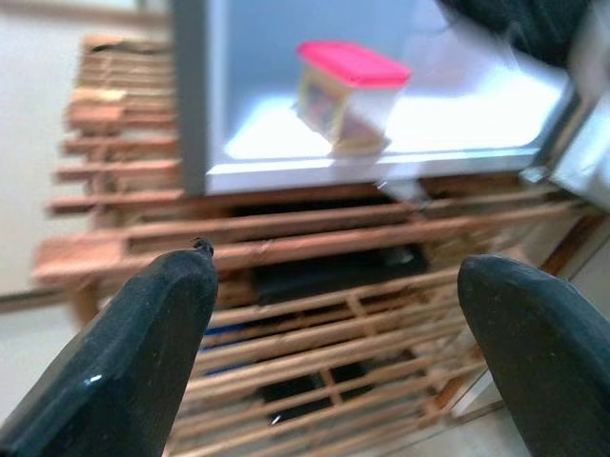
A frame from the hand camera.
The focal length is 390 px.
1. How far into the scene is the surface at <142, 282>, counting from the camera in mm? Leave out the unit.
72
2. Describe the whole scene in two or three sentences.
A slatted wooden rack or bench stands on a pale floor, with a shiny, light grey open structure resting on top of it and a small lidded container inside. Some dark items can be seen between and behind the slats. Two dark gripper fingers reach in from the bottom corners, and much of the view is blurry.
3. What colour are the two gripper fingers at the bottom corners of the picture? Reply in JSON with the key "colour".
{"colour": "black"}
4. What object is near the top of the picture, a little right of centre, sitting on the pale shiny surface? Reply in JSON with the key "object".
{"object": "small plastic container with a lid"}
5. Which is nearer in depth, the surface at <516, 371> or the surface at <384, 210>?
surface at <516, 371>
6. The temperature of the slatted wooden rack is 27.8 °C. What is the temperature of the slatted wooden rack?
27.8 °C
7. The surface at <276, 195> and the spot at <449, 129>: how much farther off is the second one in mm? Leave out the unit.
55
